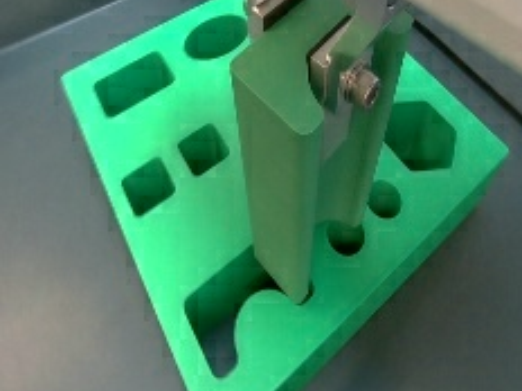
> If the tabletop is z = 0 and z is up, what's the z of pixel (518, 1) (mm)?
193 mm
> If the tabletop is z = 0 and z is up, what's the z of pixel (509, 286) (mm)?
0 mm
